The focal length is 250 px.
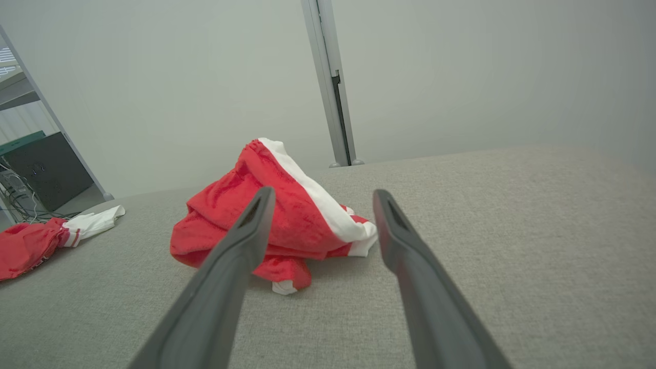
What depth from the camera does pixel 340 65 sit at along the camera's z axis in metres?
0.63

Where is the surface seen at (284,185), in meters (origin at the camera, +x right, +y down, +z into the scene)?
(-0.034, 0.003, 0.203)

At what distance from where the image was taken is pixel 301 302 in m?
0.22

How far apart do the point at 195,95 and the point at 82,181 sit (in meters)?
1.79

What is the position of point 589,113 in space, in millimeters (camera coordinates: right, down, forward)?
(636, -167, 575)

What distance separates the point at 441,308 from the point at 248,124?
0.76 metres

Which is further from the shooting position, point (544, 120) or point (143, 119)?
point (143, 119)

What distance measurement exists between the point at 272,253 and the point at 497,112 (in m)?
0.67

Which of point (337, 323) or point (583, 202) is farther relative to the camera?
point (583, 202)

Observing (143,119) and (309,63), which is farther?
(143,119)

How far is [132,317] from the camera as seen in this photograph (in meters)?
0.24

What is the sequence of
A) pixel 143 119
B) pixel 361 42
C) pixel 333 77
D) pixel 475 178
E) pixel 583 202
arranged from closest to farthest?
pixel 583 202 < pixel 475 178 < pixel 361 42 < pixel 333 77 < pixel 143 119

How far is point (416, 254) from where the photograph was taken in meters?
0.07

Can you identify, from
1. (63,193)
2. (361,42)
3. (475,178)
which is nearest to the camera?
(475,178)

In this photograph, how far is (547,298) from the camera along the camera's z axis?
0.18 metres

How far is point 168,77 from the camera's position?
0.72m

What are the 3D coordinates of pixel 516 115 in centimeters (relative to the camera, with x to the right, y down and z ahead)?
(47.3, -16.7, 61.2)

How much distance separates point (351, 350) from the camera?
0.586 ft

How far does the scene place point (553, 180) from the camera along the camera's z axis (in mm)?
298

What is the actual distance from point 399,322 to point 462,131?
1.992 ft

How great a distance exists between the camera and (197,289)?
0.201 ft

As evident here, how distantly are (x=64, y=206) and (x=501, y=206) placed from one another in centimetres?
238.8

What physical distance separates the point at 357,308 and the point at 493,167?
0.29 metres
